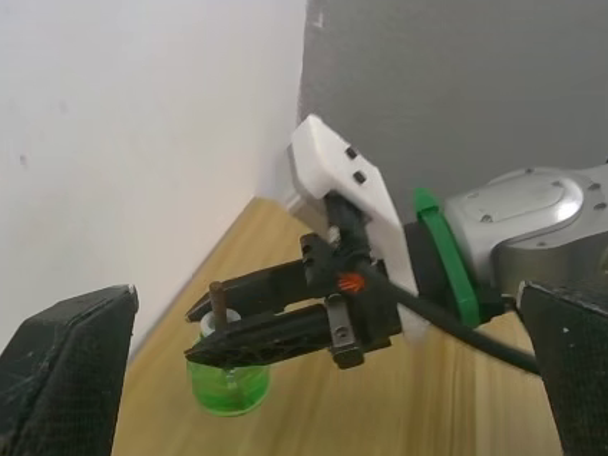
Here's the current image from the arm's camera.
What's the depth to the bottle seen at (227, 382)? 13.4 in or so.
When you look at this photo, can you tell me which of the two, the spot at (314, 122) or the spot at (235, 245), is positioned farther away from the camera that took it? The spot at (235, 245) sits farther back.
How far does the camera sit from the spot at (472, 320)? Depth: 10.0 in.
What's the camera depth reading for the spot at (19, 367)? Roughly 2.7 in from the viewpoint.
